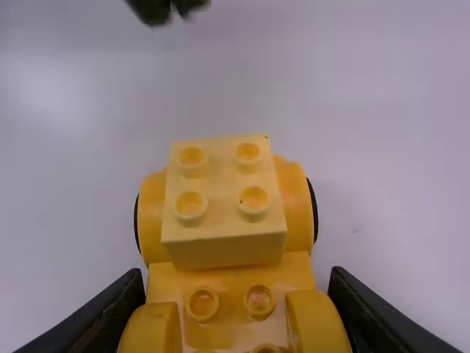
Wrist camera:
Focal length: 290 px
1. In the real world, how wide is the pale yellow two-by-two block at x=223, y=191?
3.3 cm
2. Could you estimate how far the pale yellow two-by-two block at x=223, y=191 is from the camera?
8.3 cm
